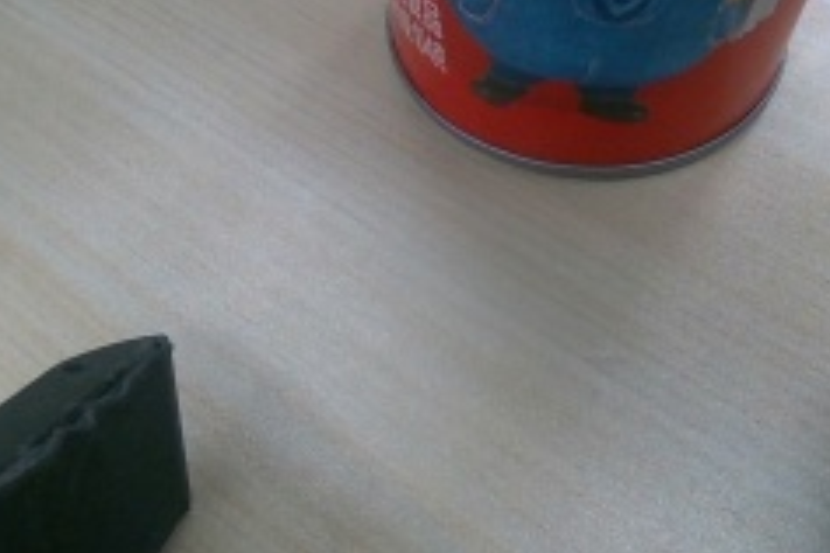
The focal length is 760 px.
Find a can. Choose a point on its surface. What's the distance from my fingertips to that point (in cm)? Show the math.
Where the fingertips would meet: pixel (538, 362), depth ≈ 11.2 cm
Can: pixel (597, 1), depth ≈ 9.3 cm
Forward = object depth − fingertip depth = 9.3 − 11.2 = -1.9 cm
Right of the fingertips ≈ 0.6 cm
Down from the fingertips ≈ -4.6 cm
Total distance = √(forward² + right² + down²) = √((-1.9)² + 0.6² + (-4.6)²) = 5.0 cm
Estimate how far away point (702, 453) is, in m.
0.104
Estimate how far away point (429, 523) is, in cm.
10.0
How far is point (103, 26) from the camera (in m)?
0.139
